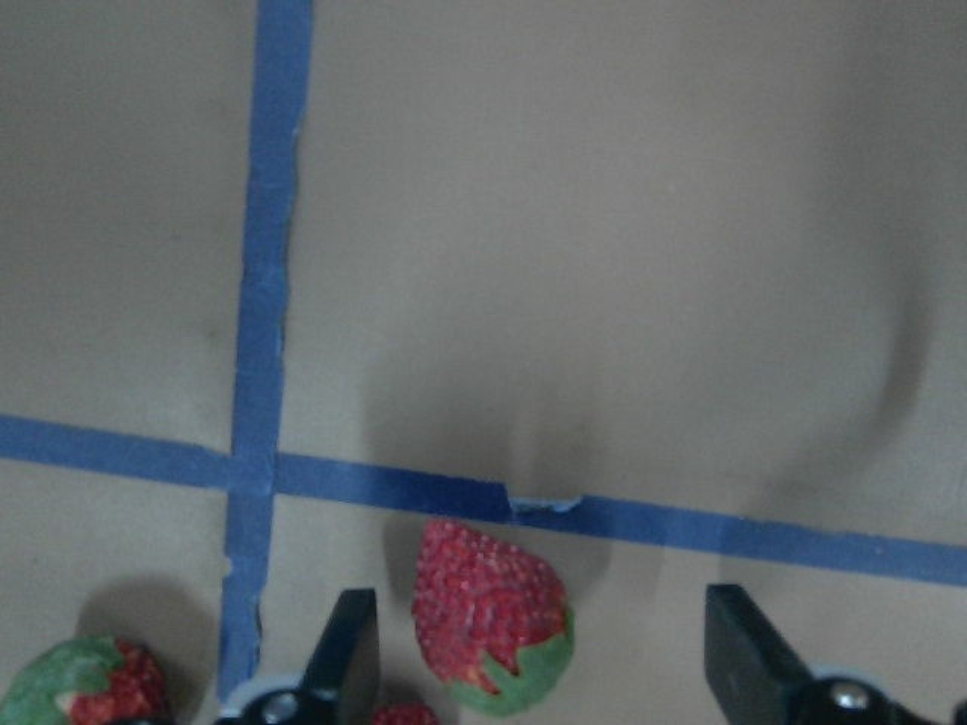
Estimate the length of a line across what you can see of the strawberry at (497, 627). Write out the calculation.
Real size ≈ 3.2 cm
Edges: (415, 596), (570, 656)
Apparent size = √((570 - 415)² + (656 - 596)²) = 166 px
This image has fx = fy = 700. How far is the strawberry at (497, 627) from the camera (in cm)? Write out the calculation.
Distance = focal length × real size / apparent size = 700 × 3.2 / 166 = 13.5 cm
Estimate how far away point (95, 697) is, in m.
0.14
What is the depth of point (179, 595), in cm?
15.6
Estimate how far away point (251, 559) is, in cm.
15.4
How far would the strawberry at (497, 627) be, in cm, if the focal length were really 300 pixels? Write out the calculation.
Distance = focal length × real size / apparent size = 300 × 3.2 / 166 = 5.8 cm
